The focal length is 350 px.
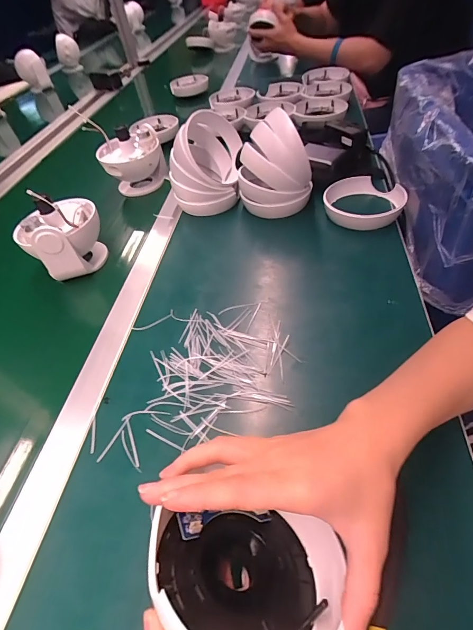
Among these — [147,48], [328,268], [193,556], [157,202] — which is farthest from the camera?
[147,48]

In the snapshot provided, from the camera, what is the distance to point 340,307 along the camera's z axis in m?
0.419

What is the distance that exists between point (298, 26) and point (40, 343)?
4.747ft

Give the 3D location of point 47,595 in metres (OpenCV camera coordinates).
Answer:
(-0.140, 0.208, 0.257)

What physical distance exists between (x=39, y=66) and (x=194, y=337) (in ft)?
5.168

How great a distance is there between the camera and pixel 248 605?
0.643 feet

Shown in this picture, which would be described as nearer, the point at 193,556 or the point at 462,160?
the point at 193,556

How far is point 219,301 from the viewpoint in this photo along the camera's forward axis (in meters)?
0.444

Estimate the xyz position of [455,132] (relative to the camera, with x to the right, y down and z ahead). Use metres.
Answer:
(0.266, -0.222, 0.420)

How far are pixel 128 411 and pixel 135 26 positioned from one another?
9.032ft

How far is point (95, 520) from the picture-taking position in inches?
11.30

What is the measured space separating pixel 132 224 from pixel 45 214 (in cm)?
26.0

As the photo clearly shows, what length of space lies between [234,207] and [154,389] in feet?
1.218

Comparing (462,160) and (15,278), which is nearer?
(462,160)

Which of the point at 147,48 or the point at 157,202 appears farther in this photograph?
the point at 147,48

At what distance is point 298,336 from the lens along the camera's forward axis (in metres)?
0.391

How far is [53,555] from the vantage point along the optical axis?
275 mm

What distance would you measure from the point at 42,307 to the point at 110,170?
0.437 meters

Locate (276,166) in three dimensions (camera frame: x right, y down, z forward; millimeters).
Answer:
(57, -211, 492)

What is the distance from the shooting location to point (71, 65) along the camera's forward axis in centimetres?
166.4

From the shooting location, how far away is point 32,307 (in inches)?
34.52

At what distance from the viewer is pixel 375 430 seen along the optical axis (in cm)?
22.6

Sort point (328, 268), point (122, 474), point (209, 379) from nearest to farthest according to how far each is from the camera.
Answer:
1. point (122, 474)
2. point (209, 379)
3. point (328, 268)
